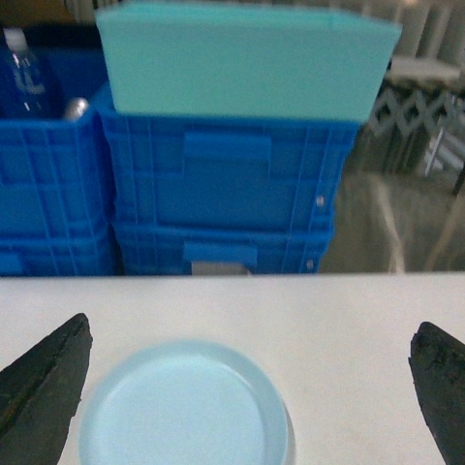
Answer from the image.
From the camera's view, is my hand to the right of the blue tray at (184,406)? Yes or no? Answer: yes
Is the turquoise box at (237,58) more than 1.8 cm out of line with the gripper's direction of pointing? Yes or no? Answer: yes
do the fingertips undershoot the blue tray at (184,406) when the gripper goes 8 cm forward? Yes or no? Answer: yes
